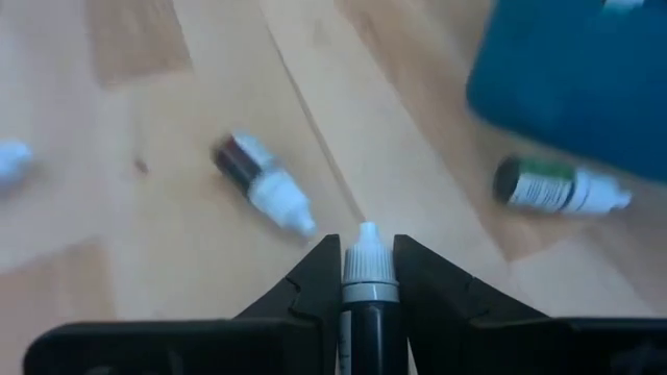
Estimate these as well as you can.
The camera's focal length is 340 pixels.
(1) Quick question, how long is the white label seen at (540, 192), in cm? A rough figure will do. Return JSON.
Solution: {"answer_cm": 2}
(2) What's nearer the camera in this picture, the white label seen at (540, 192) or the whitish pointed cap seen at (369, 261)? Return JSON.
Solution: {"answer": "whitish pointed cap"}
